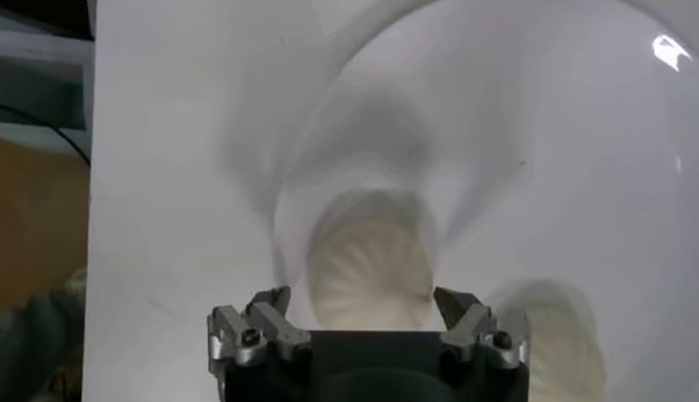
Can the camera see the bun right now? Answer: yep
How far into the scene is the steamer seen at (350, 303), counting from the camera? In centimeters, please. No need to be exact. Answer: I can't find the steamer in this picture.
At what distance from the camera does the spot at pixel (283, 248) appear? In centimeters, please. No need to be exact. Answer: 25 centimetres or so.
